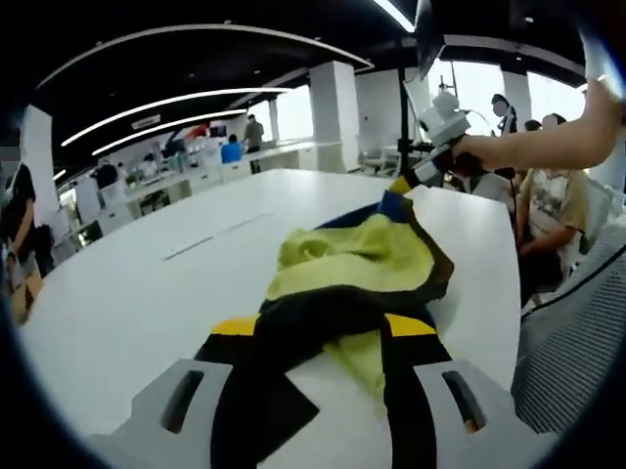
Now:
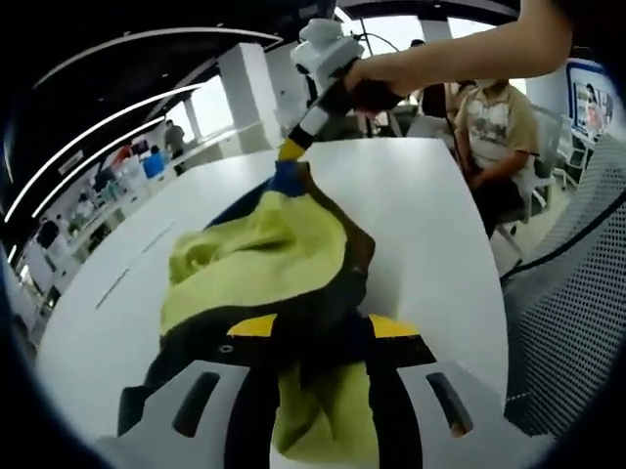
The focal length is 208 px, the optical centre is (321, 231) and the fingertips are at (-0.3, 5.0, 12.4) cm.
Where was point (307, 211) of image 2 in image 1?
[404, 236]
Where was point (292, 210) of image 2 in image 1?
[395, 233]
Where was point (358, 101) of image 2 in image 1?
[457, 166]
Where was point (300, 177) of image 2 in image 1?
[405, 209]
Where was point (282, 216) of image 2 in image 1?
[387, 235]
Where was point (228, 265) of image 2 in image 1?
[340, 261]
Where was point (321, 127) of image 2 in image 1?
[428, 178]
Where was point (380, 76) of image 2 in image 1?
[477, 153]
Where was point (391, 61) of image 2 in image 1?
[487, 144]
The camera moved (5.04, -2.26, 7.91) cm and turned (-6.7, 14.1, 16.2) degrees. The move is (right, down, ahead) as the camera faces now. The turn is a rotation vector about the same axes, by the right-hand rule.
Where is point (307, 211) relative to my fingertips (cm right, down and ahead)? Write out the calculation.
In image 1: (404, 236)
Lens distortion: too large to triangulate
Depth by eye ≈ 19.9 cm
Right of the camera = (x − centre x) × depth / focal length = (307 − 321) × 19.9 / 208 = -1.3 cm
Down from the camera = (y − centre y) × depth / focal length = (211 − 231) × 19.9 / 208 = -1.9 cm
From the fingertips = (right, down, depth) − fingertips = (-1.3, -1.9, 19.9) − (-0.3, 5.0, 12.4) = (-1.0, -6.9, 7.5) cm
Between the fingers? no
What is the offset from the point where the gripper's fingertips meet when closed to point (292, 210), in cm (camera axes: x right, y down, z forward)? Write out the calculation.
In image 1: (395, 233)
Lens distortion: small
Without the rotation = (395, 233) rotated by (6.7, -14.1, -16.2) degrees = (336, 196)
Disparity in x = 336 − 292 = 44 px
Pixels from centre = 336 − 321 = 15 px
Depth = (focal length × move right − pixels from centre × move ahead) / disparity = (208 × 5.04 − 15 × 7.91) / 44 = (1048.32 − 118.65) / 44 = 929.67 / 44 = 21.1 cm
Right of the camera = (x − centre x) × depth / focal length = (292 − 321) × 21.1 / 208 = -2.9 cm
Down from the camera = (y − centre y) × depth / focal length = (210 − 231) × 21.1 / 208 = -2.1 cm
From the fingertips = (right, down, depth) − fingertips = (-2.9, -2.1, 21.1) − (-0.3, 5.0, 12.4) = (-2.6, -7.1, 8.7) cm
Between the fingers? no
